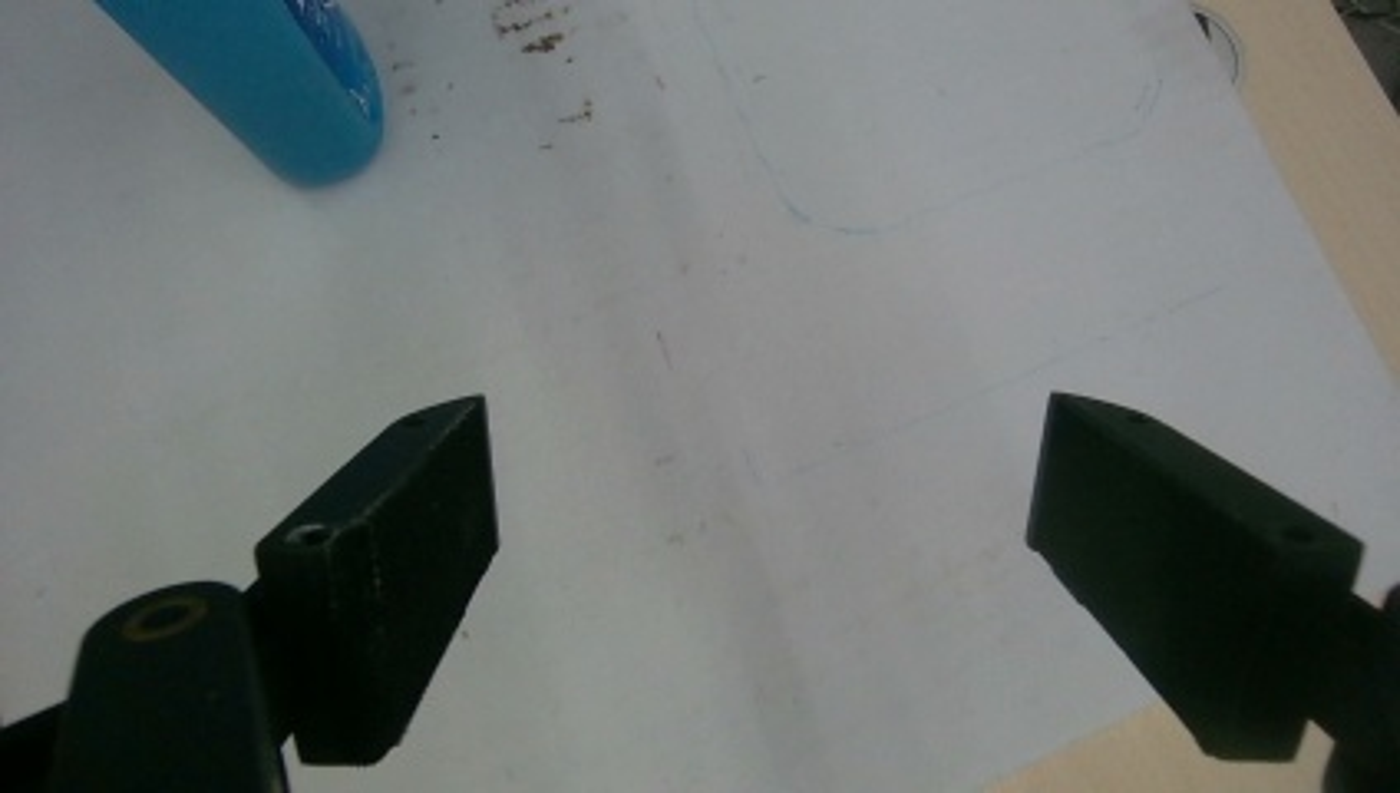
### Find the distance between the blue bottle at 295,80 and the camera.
20.7 cm

